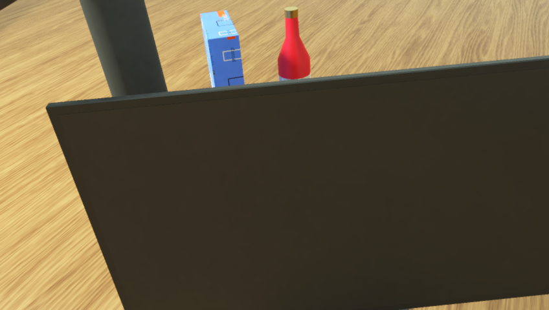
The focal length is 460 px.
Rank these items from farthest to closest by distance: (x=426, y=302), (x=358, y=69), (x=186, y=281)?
(x=358, y=69) → (x=426, y=302) → (x=186, y=281)

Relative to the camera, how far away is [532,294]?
1.945ft

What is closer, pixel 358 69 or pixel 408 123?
pixel 408 123

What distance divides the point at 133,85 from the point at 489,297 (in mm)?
518

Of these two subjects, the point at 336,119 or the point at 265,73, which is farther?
the point at 265,73

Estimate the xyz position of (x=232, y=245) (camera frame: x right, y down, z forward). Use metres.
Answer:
(-0.047, 0.101, 0.510)

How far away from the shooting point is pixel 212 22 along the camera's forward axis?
962 millimetres

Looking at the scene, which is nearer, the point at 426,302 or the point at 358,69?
the point at 426,302

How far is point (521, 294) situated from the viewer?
1.940 feet

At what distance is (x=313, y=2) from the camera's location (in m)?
2.107

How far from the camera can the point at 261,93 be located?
412 millimetres

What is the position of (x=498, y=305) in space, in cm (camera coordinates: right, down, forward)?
(33.4, 22.6, 68.9)

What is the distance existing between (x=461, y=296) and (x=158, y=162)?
1.358 feet

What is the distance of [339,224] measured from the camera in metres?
0.504

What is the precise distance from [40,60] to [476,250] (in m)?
1.698

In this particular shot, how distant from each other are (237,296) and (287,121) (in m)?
0.246

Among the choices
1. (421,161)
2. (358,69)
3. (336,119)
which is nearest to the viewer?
(336,119)

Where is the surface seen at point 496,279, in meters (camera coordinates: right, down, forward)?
(0.275, 0.155, 0.572)

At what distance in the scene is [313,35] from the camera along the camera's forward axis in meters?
1.738

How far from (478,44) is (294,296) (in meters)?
1.300

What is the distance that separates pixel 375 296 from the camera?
0.574 metres

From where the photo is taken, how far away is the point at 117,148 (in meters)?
0.433

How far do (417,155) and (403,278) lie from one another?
7.07 inches
